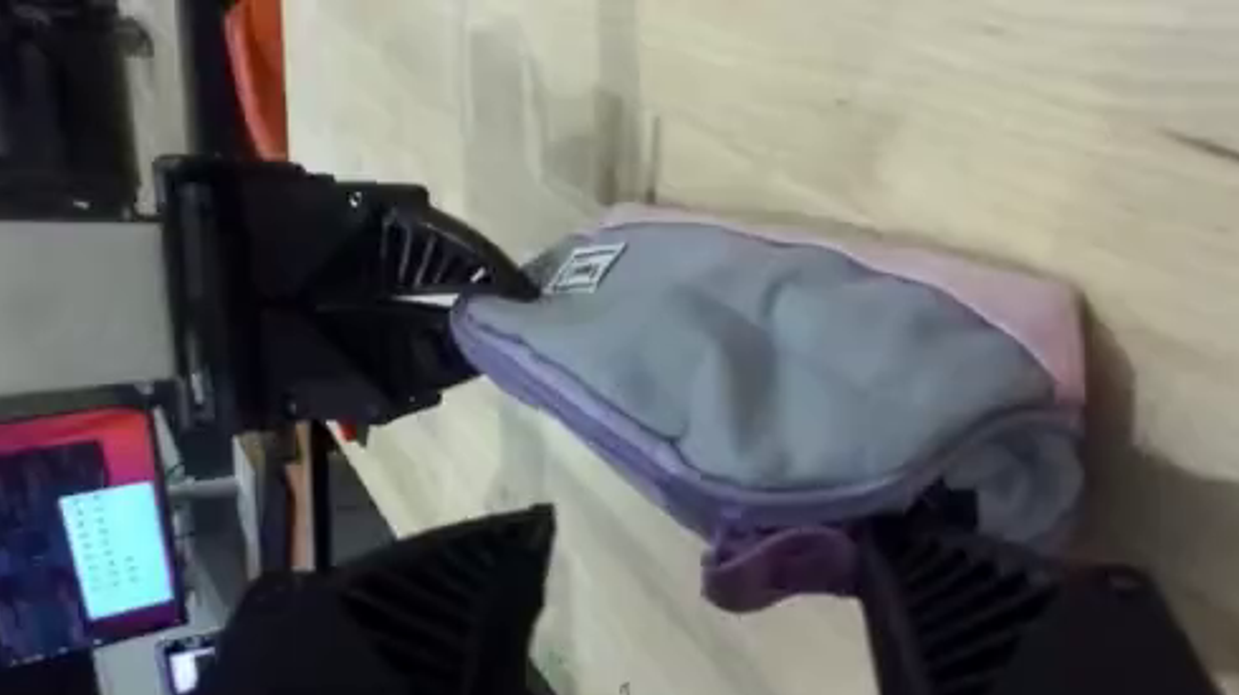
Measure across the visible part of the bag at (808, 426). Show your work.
True size: about 17.1 cm
Endpoints: (489, 375), (1081, 470)
Size in the image = sqrt((1081 - 489)^2 + (470 - 375)^2) = 600 px
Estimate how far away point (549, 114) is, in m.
0.434
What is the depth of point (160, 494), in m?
1.909
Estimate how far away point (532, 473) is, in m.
0.516
